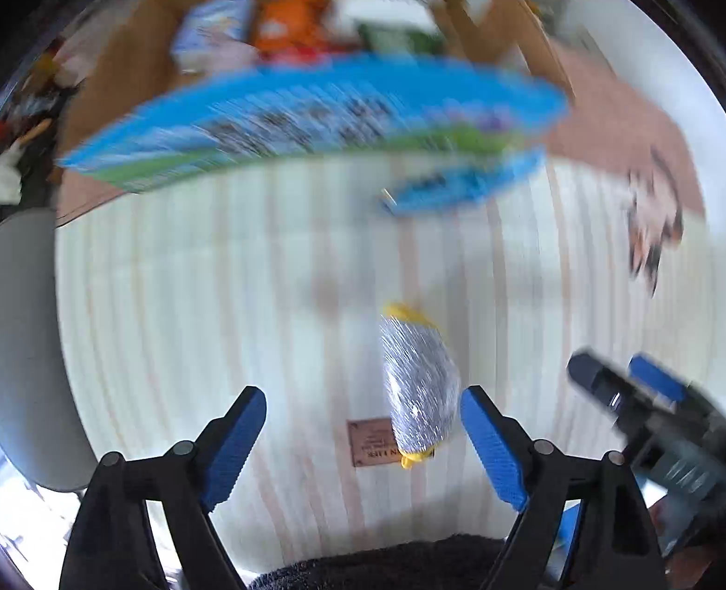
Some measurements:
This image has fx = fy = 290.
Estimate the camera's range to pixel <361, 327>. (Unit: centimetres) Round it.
20 cm.
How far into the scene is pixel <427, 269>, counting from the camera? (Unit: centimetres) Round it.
21 cm.
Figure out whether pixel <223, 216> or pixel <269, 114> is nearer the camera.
Pixel <269, 114>.
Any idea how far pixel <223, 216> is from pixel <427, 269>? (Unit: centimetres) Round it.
16 cm.
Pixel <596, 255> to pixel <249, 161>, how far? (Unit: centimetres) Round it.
33 cm.
